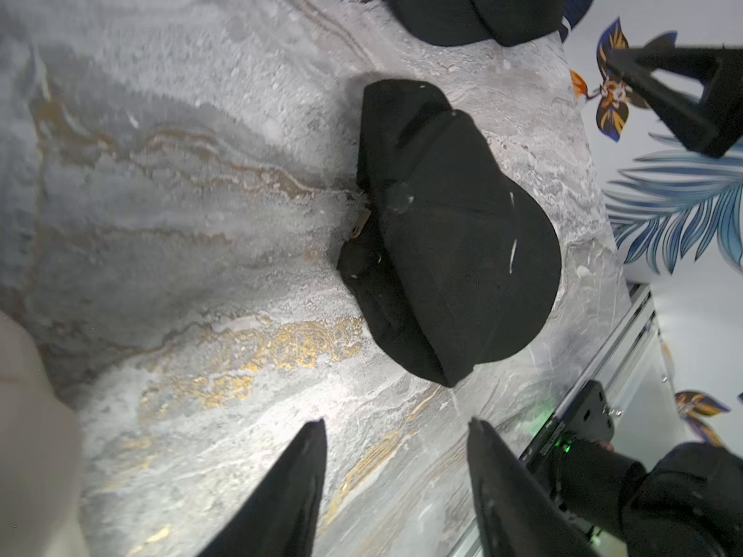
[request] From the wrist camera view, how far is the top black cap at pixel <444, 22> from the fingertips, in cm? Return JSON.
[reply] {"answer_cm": 30.0}
